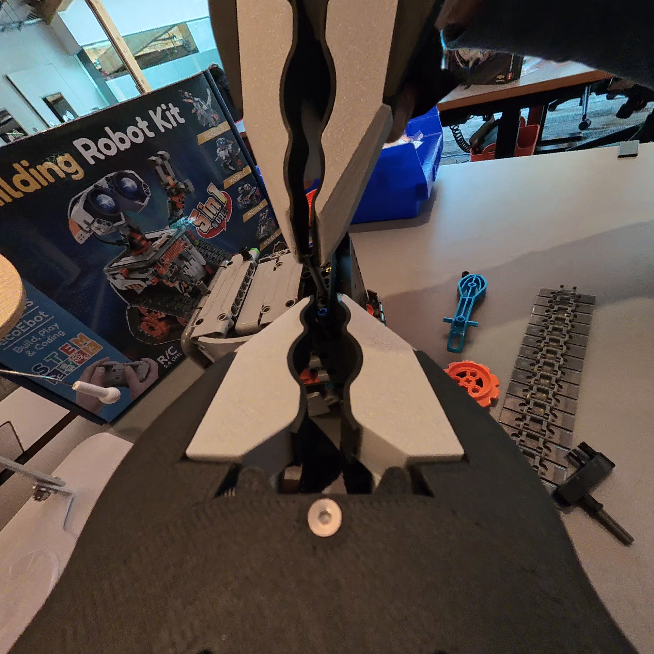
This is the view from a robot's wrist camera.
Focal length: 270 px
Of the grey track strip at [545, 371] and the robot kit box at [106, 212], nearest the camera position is the grey track strip.
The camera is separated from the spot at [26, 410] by 359mm.
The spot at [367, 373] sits 85mm from the camera.
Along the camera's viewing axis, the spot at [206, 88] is 289mm out.
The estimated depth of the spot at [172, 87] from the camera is 268mm.
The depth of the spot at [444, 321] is 247mm.
